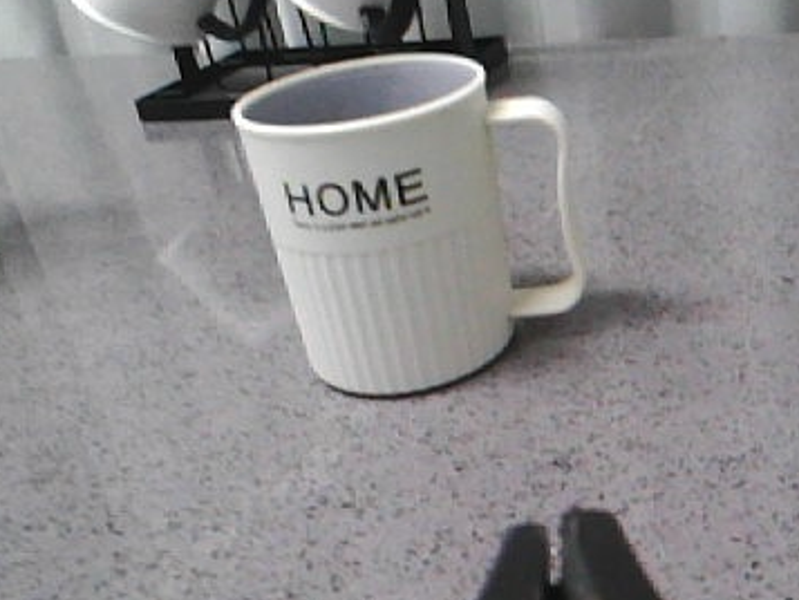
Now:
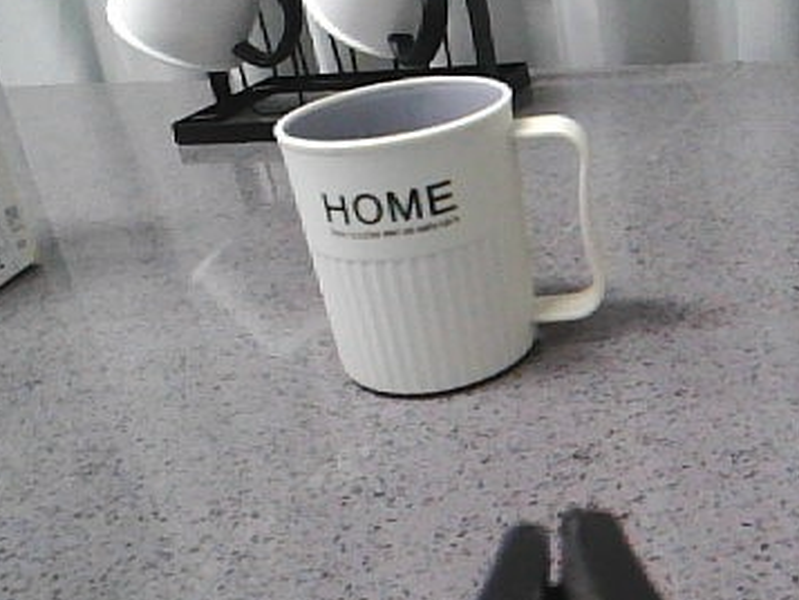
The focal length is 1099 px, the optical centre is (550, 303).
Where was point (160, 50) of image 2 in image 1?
[120, 23]
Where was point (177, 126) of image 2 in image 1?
[142, 103]
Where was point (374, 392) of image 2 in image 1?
[343, 393]
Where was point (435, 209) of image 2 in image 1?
[404, 199]
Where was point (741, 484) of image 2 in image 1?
[730, 495]
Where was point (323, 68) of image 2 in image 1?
[292, 42]
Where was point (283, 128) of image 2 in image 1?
[241, 113]
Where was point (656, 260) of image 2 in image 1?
[639, 249]
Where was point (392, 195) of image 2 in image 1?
[359, 185]
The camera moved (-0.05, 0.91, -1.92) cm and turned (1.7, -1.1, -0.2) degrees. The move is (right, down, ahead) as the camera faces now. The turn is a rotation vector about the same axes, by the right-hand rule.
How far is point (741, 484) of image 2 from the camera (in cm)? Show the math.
Same point in image 1: (730, 495)
Lens distortion: small
With the camera's turn undone = (730, 495) rotated by (-1.7, 1.1, 0.2) degrees = (752, 530)
Shift in y = 530 - 484 = 46 px
Pixels from centre = 530 - 303 = 227 px
Depth = (focal length * move down - pixels from centre * move ahead) / shift = (1099 * 0.91 - 227 * (-1.92)) / 46 = (1000.09 - (-435.84)) / 46 = 1435.93 / 46 = 31.2 cm
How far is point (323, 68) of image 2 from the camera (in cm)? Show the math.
Same point in image 1: (292, 42)
Lens distortion: small
With the camera's turn undone = (292, 42) rotated by (-1.7, 1.1, 0.2) degrees = (317, 76)
Shift in y = 76 - 68 = 8 px, too small to triangulate
Depth by eye ≈ 85.0 cm
